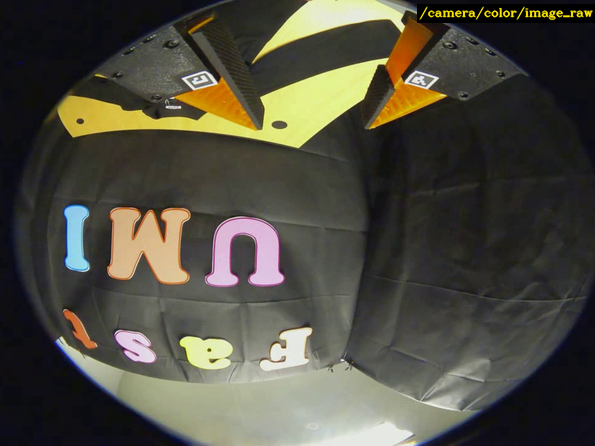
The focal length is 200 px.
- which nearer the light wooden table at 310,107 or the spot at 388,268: The light wooden table at 310,107
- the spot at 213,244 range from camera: 27.2 inches
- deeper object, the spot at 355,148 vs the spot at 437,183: The spot at 355,148
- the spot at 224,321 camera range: 27.5 inches
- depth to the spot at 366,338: 34.0 inches
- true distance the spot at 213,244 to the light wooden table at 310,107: 24.5 inches
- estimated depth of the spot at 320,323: 36.3 inches
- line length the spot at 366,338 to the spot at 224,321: 29.3 inches
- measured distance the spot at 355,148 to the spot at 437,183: 23.0 inches
